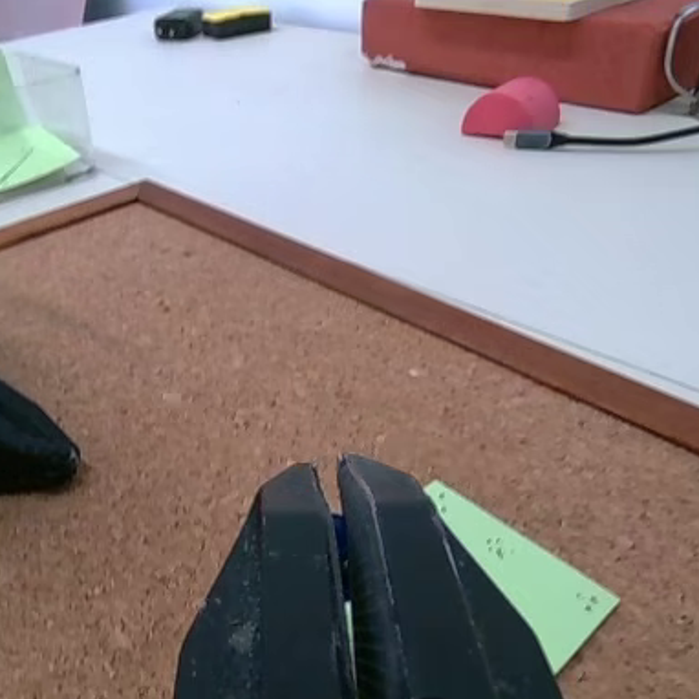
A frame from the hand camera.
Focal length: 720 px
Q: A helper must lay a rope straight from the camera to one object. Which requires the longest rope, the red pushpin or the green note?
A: the red pushpin
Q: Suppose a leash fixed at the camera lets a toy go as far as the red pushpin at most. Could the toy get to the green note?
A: yes
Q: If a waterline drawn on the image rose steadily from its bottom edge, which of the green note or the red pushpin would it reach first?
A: the green note
